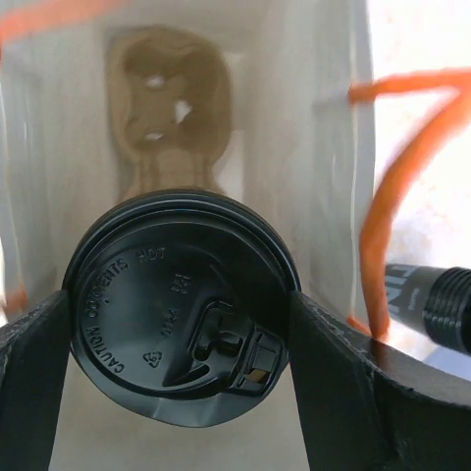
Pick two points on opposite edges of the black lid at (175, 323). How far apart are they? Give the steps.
Real size ≈ 8.2 cm
Edges: (161, 420), (195, 190)
Apparent size = sqrt((195 - 161)^2 + (420 - 190)^2) = 232 px
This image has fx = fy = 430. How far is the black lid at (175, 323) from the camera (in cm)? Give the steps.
Depth = focal length * real size / apparent size = 430 * 8.2 / 232 = 15.2 cm
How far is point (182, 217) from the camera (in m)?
0.14
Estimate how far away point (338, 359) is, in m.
0.10
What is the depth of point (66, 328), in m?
0.13
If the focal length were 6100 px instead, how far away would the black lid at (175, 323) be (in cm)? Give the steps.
Depth = focal length * real size / apparent size = 6100 * 8.2 / 232 = 215.6 cm
